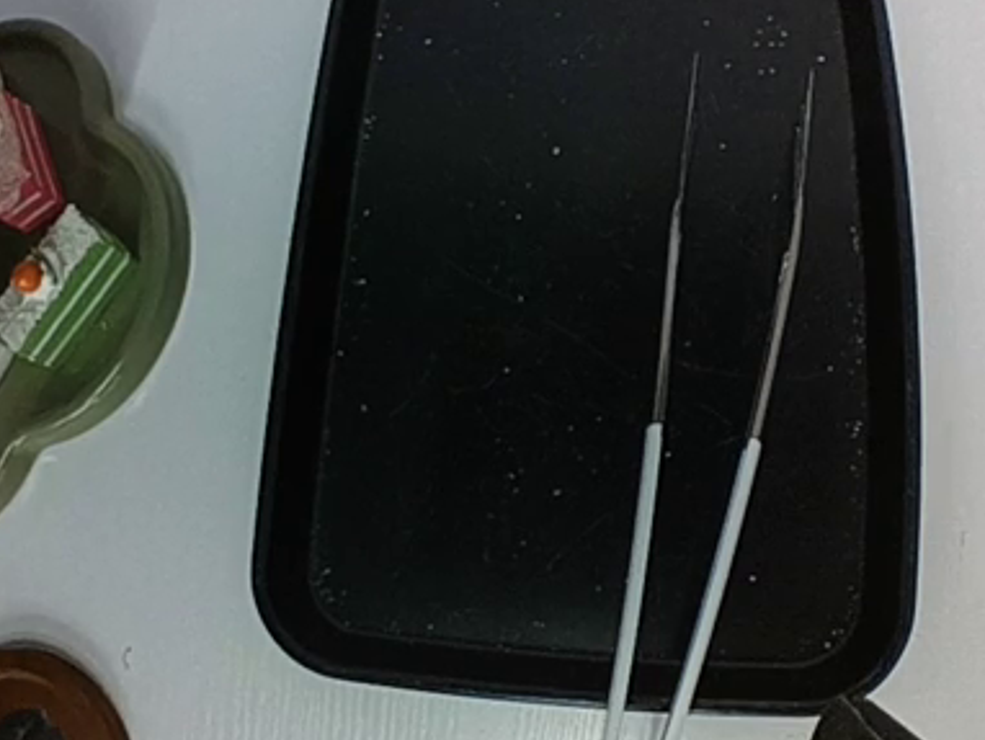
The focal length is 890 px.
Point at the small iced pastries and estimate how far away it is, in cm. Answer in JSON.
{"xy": [60, 279], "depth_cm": 35.0}
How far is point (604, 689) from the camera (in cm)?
29.0
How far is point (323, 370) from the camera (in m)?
0.355
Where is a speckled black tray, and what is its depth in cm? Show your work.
Location: (315, 341)
Endpoints: (286, 283), (915, 305)
Apparent span = √((915 - 286)² + (305 - 283)²) = 629 px
Actual span ≈ 24.1 cm
Distance = focal length × actual span / apparent span = 890 × 24.1 / 629 = 34.1 cm
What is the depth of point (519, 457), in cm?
33.3
